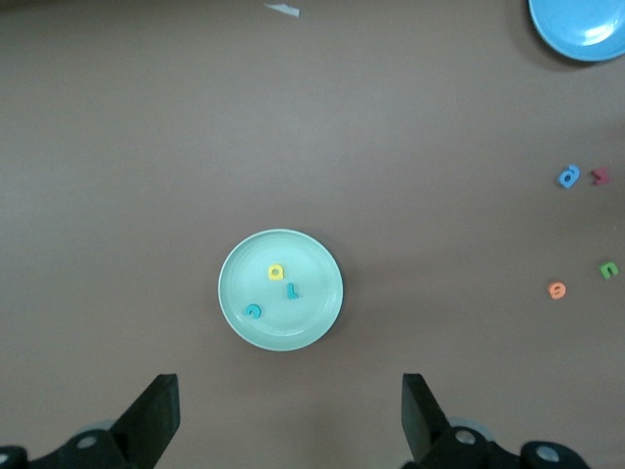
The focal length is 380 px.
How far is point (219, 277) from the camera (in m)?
0.594
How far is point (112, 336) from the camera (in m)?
0.640
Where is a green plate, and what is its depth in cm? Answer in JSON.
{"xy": [289, 322], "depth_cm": 62.5}
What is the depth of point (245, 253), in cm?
60.8
